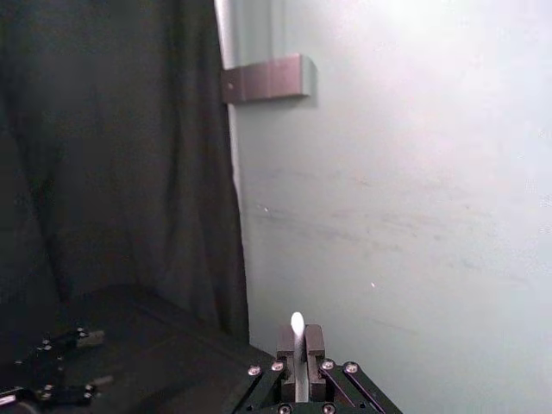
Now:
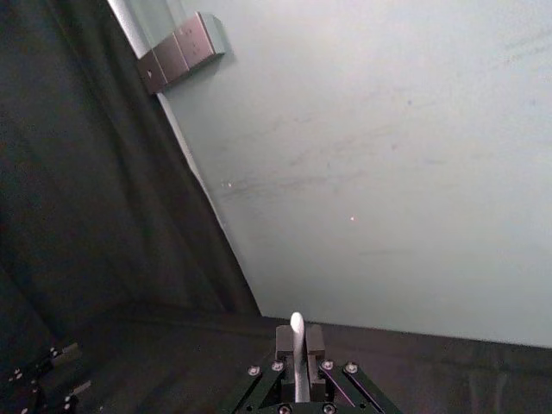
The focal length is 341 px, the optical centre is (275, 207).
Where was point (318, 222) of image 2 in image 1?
[338, 276]
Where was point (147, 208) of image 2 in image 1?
[182, 204]
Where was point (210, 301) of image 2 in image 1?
[206, 308]
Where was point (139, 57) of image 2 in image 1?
[225, 68]
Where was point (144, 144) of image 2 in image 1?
[201, 145]
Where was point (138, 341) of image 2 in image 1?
[141, 333]
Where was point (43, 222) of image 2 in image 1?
[87, 188]
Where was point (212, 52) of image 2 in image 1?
[299, 91]
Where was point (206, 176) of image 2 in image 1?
[246, 193]
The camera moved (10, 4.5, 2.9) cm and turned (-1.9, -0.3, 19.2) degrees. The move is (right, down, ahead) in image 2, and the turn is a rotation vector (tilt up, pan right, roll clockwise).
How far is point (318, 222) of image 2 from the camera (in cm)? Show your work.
Same point in image 1: (338, 276)
Lens distortion: small
Corrected for the turn = (338, 276) rotated by (1.9, 0.3, -19.2) degrees = (357, 240)
Parallax in x = 357 - 318 = 39 px
Pixels from centre = 357 - 275 = 82 px
Depth = (focal length * move right - pixels from centre * move ahead) / parallax = (341 * 10 - 82 * 2.9) / 39 = (3410 - 237.8) / 39 = 3172.2 / 39 = 81.3 cm
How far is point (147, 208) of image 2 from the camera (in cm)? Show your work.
Same point in image 1: (182, 204)
Lens distortion: small
Corrected for the turn = (182, 204) rotated by (1.9, 0.3, -19.2) degrees = (186, 223)
Parallax in x = 186 - 147 = 39 px
Pixels from centre = 186 - 275 = -89 px
Depth = (focal length * move right - pixels from centre * move ahead) / parallax = (341 * 10 - (-89) * 2.9) / 39 = (3410 - (-258.1)) / 39 = 3668.1 / 39 = 94.1 cm
